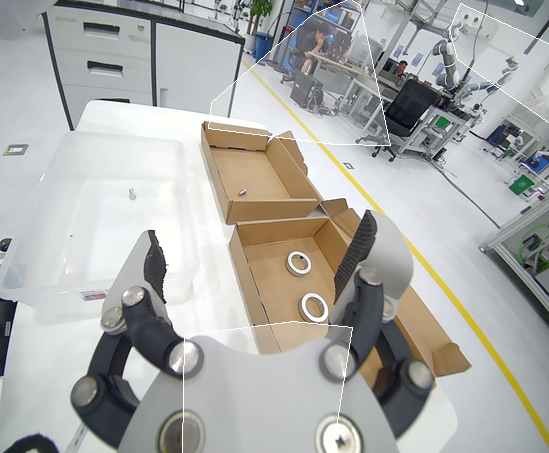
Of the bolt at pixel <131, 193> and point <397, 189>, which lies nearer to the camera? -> the bolt at pixel <131, 193>
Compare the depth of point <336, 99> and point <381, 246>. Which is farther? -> point <336, 99>
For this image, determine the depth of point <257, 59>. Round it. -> 4.6 m
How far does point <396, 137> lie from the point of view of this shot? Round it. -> 3.4 m
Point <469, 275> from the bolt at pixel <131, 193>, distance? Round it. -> 2.7 m
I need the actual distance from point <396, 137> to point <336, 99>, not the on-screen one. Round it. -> 1.6 m
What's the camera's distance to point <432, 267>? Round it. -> 1.7 m
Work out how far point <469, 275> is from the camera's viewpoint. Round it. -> 1.8 m
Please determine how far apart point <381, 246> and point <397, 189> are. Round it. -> 3.0 m
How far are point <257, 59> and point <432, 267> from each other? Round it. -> 5.3 m
